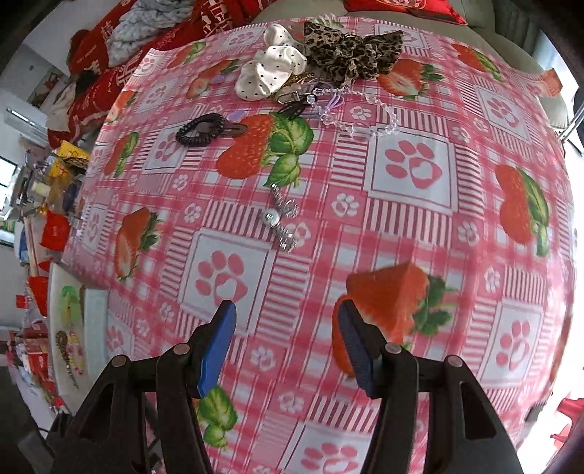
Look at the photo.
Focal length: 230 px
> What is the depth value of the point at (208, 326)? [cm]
It's about 9.1 cm away.
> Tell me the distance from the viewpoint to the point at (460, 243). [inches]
Close to 4.9 in.
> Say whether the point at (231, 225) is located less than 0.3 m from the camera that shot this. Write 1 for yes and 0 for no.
1
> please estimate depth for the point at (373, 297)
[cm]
That's 13.8 cm.
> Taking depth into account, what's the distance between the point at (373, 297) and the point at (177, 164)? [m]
About 0.223 m, straight-line.
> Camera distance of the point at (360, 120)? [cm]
About 16.3 cm from the camera.
